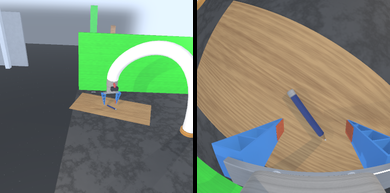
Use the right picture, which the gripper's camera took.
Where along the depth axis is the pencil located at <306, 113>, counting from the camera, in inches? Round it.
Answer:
Its depth is about 6 inches.
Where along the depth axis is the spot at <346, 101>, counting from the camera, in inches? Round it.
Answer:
Its depth is about 6 inches.
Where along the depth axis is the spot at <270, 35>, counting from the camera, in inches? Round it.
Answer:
Its depth is about 6 inches.
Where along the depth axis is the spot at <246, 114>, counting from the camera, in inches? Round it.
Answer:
Its depth is about 7 inches.
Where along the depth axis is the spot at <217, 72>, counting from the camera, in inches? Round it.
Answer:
Its depth is about 7 inches.
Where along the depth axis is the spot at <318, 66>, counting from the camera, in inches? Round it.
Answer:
Its depth is about 6 inches.
